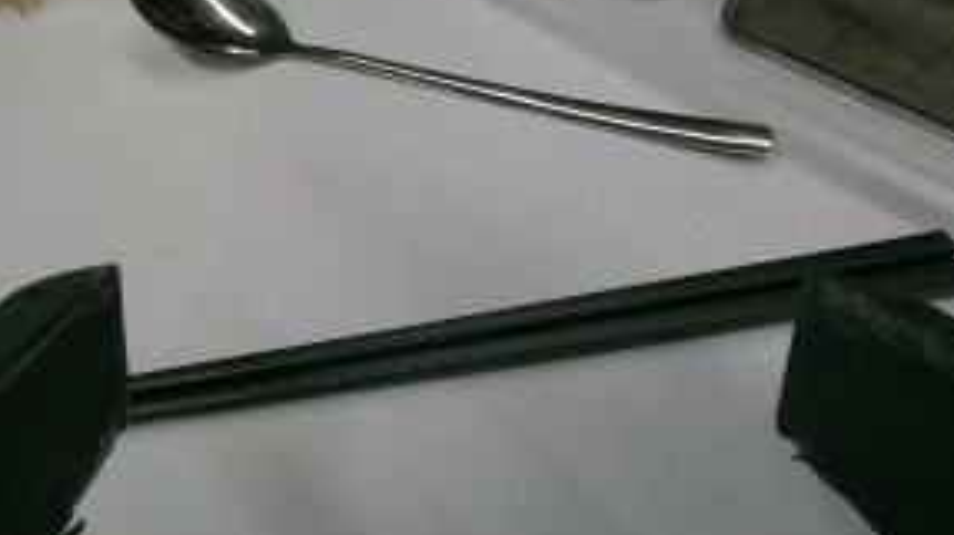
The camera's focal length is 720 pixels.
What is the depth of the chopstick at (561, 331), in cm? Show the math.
Actual size ≈ 1.2 cm
Endpoints: (557, 299), (566, 358)
Size in the image = √((566 - 557)² + (358 - 299)²) = 60 px
Depth = focal length × actual size / size in the image = 720 × 1.2 / 60 = 14.4 cm
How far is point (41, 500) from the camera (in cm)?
6.8
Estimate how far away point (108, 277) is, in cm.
8.1
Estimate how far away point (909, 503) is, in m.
0.070
